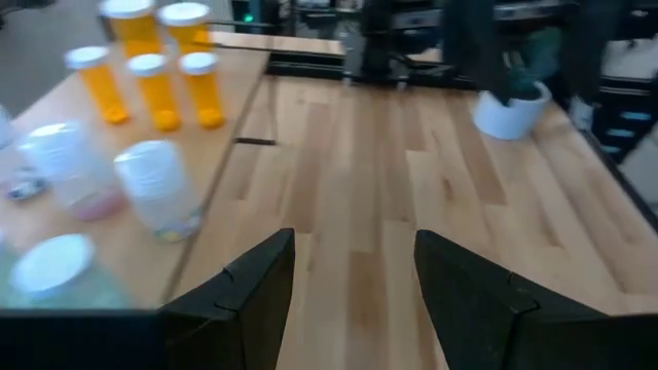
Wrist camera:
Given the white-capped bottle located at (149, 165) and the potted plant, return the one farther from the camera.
the potted plant
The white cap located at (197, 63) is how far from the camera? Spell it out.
ten inches
